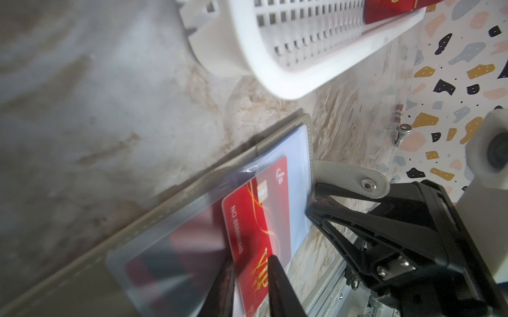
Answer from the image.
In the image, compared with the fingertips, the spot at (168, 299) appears lower.
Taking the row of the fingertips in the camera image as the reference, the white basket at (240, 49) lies above it.
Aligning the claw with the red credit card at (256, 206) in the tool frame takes 0.3 cm to the right and 2.3 cm up.
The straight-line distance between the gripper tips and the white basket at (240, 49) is 9.3 cm.
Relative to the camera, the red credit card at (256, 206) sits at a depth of 10.1 cm.
